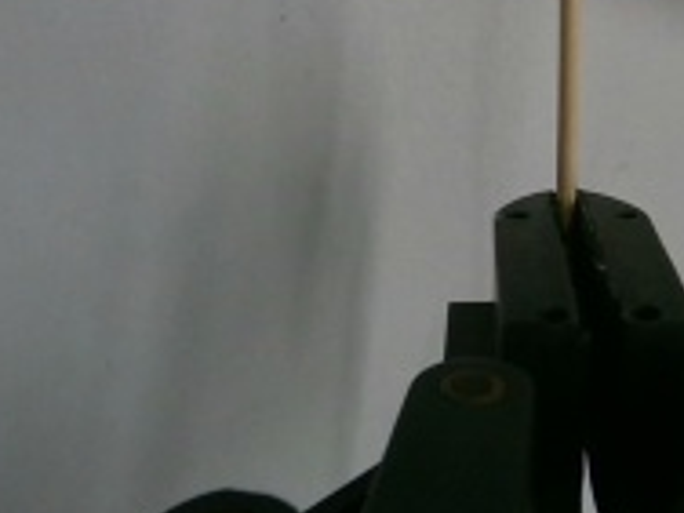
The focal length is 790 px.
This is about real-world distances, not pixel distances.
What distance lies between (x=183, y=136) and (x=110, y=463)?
0.145 feet

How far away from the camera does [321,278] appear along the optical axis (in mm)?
127

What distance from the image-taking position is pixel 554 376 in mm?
73

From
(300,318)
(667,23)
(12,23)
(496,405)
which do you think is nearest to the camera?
(496,405)

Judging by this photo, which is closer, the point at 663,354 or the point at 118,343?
the point at 663,354

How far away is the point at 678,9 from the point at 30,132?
13.8 cm

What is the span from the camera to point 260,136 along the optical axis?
4.65 inches

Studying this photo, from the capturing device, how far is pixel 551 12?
14.7 cm

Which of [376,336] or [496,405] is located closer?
[496,405]

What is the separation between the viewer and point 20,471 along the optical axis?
0.107m

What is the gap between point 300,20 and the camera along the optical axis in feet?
0.390

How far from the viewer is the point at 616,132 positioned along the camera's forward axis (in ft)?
0.531

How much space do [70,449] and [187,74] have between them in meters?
0.051

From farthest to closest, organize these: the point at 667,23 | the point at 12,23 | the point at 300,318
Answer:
the point at 667,23
the point at 300,318
the point at 12,23

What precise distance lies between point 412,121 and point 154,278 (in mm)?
48

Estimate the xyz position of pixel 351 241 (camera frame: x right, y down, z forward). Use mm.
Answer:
(2, -2, 129)

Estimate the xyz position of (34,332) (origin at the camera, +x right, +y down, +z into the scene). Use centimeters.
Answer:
(-3.6, 0.9, 10.6)

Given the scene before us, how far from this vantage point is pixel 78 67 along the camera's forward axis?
0.341 ft

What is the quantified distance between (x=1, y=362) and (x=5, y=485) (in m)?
0.015

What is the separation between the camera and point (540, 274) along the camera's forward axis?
0.267 ft

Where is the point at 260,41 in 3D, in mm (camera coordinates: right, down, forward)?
(-11, -31, 116)

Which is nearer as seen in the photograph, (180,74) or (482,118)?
(180,74)
